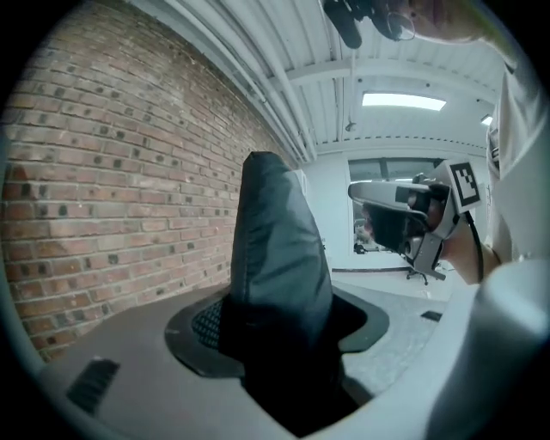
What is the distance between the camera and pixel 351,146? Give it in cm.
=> About 245.0cm.
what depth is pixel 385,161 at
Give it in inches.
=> About 97.9in.
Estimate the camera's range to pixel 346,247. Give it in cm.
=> About 257.1cm.
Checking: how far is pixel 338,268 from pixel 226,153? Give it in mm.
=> About 2948mm.
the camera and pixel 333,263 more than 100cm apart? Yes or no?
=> Yes.
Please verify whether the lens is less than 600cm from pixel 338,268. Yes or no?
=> Yes.
